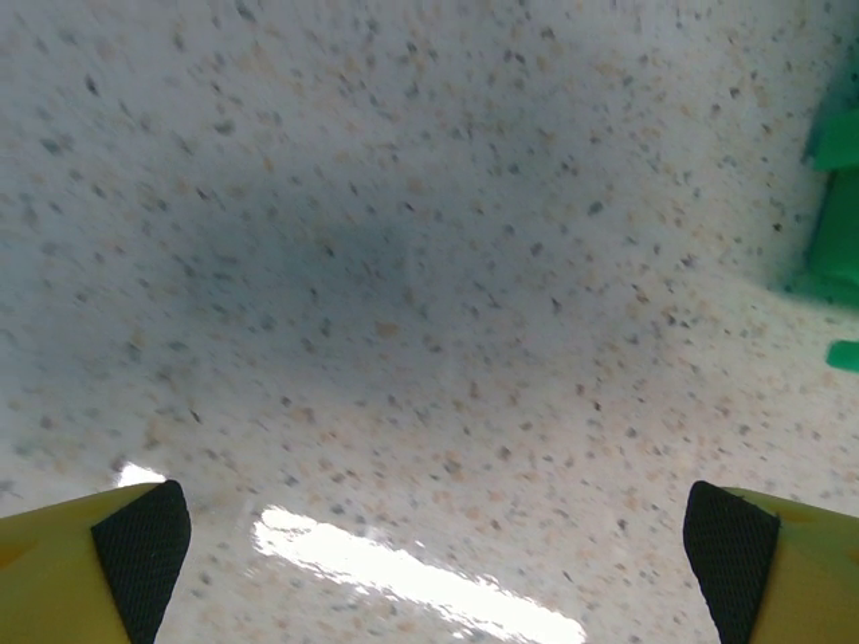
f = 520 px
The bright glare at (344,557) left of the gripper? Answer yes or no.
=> yes
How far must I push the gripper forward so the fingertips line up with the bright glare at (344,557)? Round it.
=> 2cm
